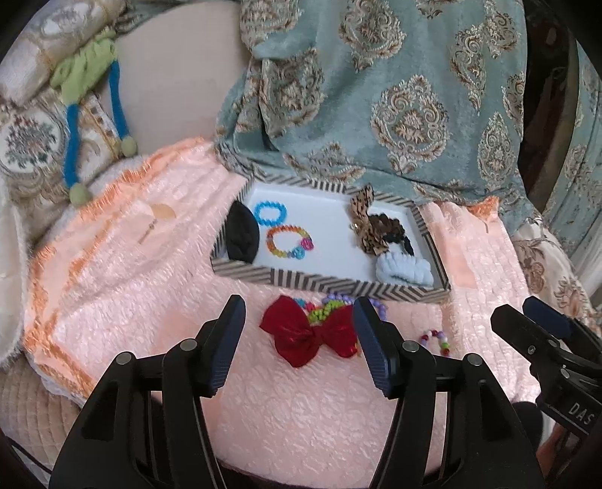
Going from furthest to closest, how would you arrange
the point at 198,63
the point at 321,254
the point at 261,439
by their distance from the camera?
the point at 198,63
the point at 321,254
the point at 261,439

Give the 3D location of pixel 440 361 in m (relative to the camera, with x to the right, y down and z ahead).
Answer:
(0.054, 0.043, 0.068)

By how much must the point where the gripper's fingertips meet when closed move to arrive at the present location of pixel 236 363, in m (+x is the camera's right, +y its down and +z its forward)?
(-0.064, 0.088, 0.086)

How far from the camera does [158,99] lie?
0.499 metres

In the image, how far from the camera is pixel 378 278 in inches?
11.86

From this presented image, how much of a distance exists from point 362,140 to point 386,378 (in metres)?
0.528

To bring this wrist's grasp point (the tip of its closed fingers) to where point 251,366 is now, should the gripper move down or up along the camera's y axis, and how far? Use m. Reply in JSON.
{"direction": "down", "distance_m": 0.090}

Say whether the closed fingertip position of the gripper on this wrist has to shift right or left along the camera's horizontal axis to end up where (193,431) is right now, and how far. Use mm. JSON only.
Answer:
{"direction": "left", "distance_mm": 26}

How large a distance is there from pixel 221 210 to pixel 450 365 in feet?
1.219

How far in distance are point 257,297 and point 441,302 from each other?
0.268m

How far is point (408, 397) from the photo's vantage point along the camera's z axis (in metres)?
0.051

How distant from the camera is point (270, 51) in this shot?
1.218 feet

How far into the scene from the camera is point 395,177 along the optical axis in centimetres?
51.0

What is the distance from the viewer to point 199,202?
0.405 m

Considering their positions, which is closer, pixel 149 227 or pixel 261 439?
pixel 261 439

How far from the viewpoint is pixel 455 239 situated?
1.349 ft

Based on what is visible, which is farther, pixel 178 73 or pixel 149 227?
pixel 178 73

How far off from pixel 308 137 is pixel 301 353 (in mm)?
472

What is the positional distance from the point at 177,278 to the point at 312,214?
0.815ft

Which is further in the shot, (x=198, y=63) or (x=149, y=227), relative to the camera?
(x=198, y=63)

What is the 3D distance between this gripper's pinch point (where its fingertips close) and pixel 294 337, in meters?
0.111

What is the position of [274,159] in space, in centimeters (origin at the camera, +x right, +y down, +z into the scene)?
(-5.3, -20.2, 50.8)

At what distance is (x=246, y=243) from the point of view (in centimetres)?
29.0

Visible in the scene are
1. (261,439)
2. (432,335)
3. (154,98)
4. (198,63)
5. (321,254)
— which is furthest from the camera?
(154,98)

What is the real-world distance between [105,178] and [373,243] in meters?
0.707

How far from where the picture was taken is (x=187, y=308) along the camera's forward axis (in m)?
0.252

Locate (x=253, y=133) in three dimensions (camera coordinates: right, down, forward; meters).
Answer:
(-0.104, -0.264, 0.491)
